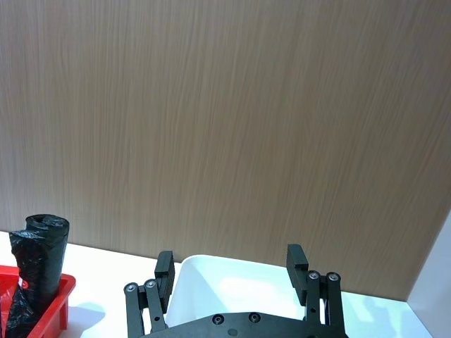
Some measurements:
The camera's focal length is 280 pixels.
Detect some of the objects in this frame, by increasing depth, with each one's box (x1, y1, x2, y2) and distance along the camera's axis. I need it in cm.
1. black plastic bag roll: [6, 215, 69, 338]; 30.4 cm
2. white plastic bin: [166, 255, 431, 338]; 39.0 cm

